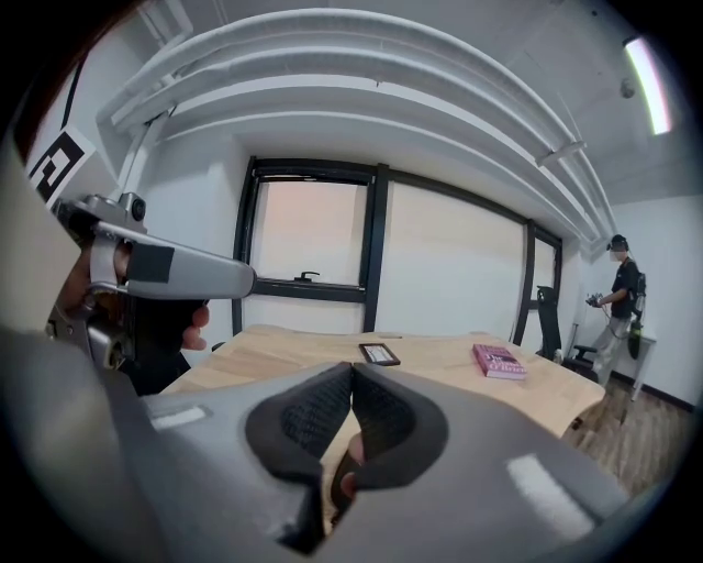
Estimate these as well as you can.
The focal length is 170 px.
Measured from the camera, pixel (452, 376) is 46 centimeters away.
Relative to the camera, pixel (249, 309) sits at a depth of 108 centimeters.
The z-distance from the camera to pixel (309, 217) is 109 centimeters.
Along the camera's viewing axis, pixel (502, 263) is 130 centimeters out.
Measured from the camera, pixel (442, 268) is 122 centimeters away.
In this image, the depth of pixel (484, 203) is roughly 119 centimeters.
In this image, the depth of pixel (269, 178) is roughly 99 centimeters.
